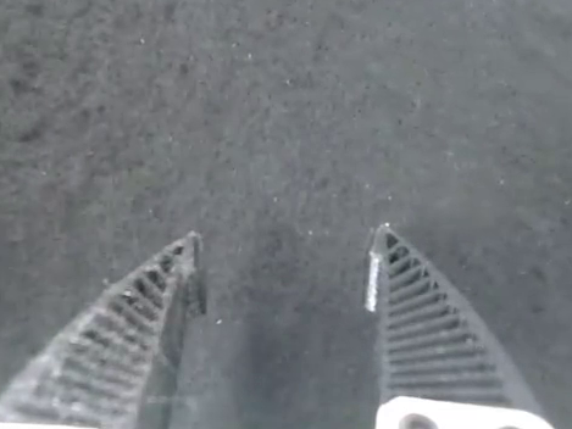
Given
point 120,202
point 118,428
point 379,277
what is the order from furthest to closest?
point 120,202
point 379,277
point 118,428

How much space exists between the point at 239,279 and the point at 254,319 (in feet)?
0.036

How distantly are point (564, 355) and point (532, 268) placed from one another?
23mm

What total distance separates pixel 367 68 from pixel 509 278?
0.232 feet

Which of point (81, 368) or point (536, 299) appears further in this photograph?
point (536, 299)

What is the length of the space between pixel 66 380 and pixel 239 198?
74 mm

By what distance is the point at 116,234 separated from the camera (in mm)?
146

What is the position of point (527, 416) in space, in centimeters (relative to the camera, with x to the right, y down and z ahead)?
(3.4, 2.8, 8.2)

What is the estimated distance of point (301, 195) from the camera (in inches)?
6.04

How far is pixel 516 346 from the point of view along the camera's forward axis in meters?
0.152

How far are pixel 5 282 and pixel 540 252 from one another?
143 mm

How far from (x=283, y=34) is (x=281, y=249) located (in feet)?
0.211

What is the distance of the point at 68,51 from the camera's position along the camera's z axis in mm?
154

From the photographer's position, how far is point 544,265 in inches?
6.18

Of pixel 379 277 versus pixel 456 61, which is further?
pixel 456 61

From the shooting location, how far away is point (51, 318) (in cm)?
14.0

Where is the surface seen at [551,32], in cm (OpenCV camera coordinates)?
(8.2, -5.6, 17.3)

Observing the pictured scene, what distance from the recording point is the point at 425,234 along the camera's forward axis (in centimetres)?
15.5

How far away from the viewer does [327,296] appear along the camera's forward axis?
14.8 cm

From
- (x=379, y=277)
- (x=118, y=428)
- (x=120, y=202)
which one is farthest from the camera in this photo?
(x=120, y=202)

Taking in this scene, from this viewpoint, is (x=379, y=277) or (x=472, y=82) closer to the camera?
(x=379, y=277)

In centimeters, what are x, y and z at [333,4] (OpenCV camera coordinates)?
(1.5, -6.4, 16.6)

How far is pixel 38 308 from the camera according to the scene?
14.0 cm
